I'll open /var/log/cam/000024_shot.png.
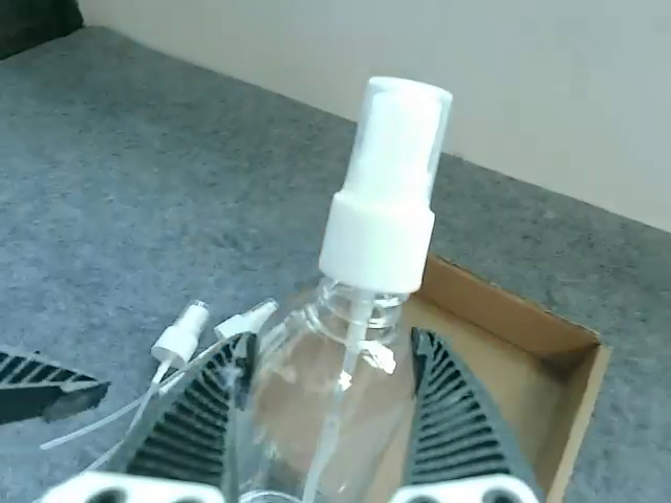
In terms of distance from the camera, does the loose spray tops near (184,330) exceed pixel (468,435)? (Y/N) Y
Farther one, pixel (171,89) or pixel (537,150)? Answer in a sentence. From the camera's viewpoint, the farther of pixel (171,89) and pixel (537,150) is pixel (171,89).
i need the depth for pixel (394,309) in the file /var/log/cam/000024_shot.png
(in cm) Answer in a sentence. The range from the camera to pixel (394,309) in the file /var/log/cam/000024_shot.png is 10.7 centimeters.
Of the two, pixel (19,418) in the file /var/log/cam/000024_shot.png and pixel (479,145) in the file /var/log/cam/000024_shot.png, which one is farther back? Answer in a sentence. Comparing pixel (19,418) in the file /var/log/cam/000024_shot.png with pixel (479,145) in the file /var/log/cam/000024_shot.png, the object at greater depth is pixel (479,145) in the file /var/log/cam/000024_shot.png.
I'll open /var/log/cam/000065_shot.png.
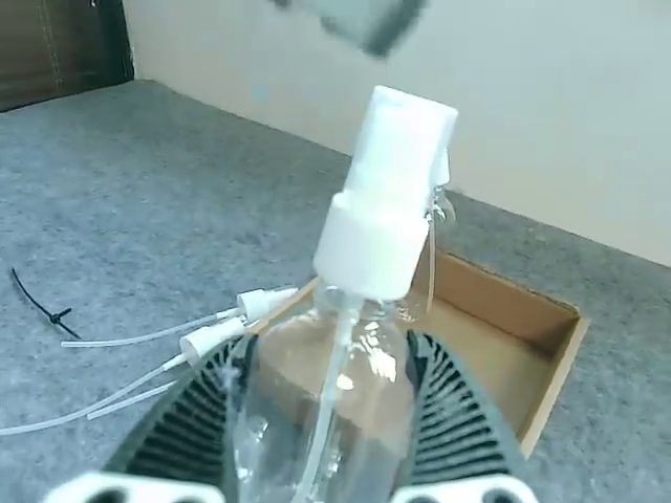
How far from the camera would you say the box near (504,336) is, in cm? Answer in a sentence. The depth at the box near (504,336) is 33.1 centimeters.
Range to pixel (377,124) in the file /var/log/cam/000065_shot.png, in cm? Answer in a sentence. Seen from the camera, pixel (377,124) in the file /var/log/cam/000065_shot.png lies at a depth of 9.2 centimeters.
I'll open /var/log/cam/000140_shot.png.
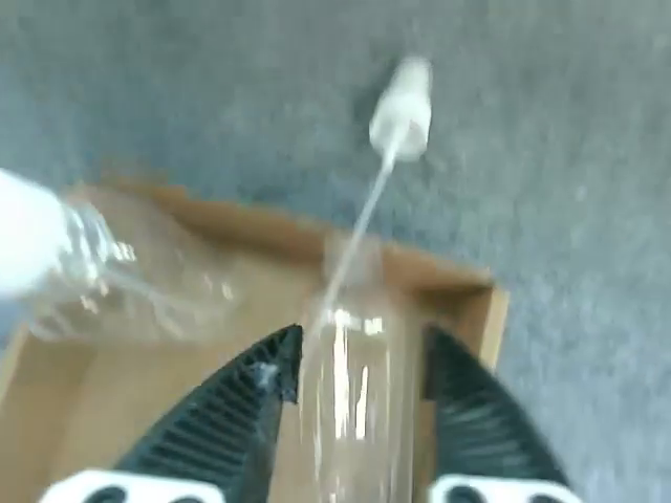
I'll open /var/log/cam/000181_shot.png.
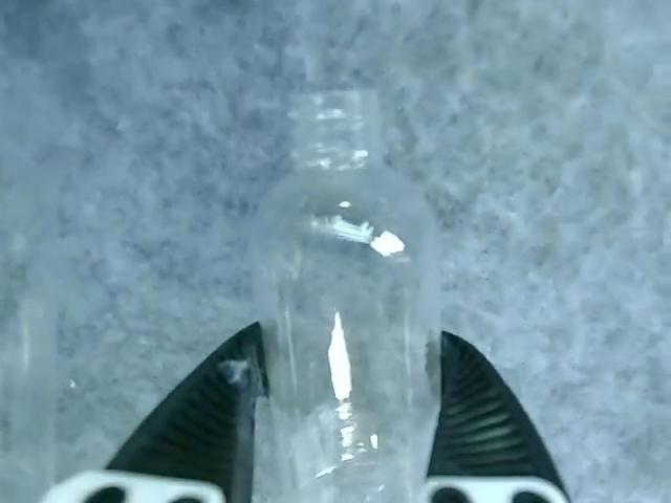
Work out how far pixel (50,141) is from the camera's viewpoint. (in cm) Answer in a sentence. Seen from the camera, pixel (50,141) lies at a depth of 11.1 centimeters.
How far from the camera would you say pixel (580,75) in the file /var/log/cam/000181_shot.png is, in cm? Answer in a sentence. The picture puts pixel (580,75) in the file /var/log/cam/000181_shot.png at a depth of 11.4 centimeters.
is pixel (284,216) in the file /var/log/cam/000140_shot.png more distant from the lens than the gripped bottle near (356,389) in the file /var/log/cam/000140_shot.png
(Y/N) N
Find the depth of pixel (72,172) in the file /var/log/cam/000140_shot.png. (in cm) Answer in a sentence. Along the camera's viewing axis, pixel (72,172) in the file /var/log/cam/000140_shot.png is 21.2 centimeters out.
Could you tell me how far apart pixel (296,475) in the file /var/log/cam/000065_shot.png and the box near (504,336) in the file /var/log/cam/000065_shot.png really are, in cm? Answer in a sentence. Going straight from pixel (296,475) in the file /var/log/cam/000065_shot.png to the box near (504,336) in the file /var/log/cam/000065_shot.png covers 25.7 centimeters.
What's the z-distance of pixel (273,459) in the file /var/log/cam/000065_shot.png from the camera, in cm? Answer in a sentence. From where the picture was taken, pixel (273,459) in the file /var/log/cam/000065_shot.png is about 10.4 centimeters away.
